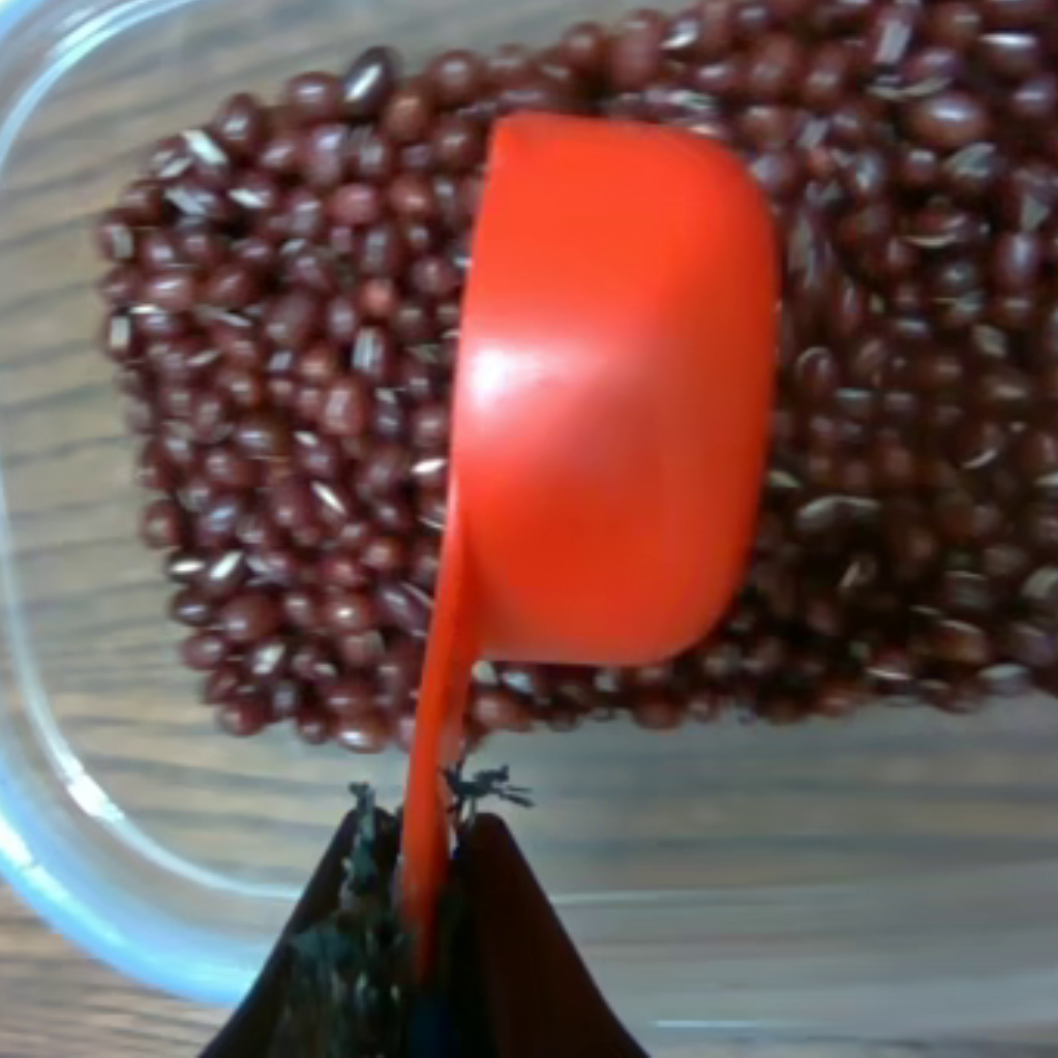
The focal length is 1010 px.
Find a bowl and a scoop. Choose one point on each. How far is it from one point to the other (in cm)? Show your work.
Bowl: at (898, 873), depth ≈ 15.6 cm
Scoop: at (615, 376), depth ≈ 9.1 cm
Offset in the image plane ≈ 8.9 cm
Depth offset = 15.6 − 9.1 = 6.5 cm
Straight-line distance = √(offset in the image plane² + depth offset²) = √(8.9² + 6.5²) = 11.0 cm
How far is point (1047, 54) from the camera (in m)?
0.113
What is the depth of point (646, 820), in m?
0.165
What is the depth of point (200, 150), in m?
0.139
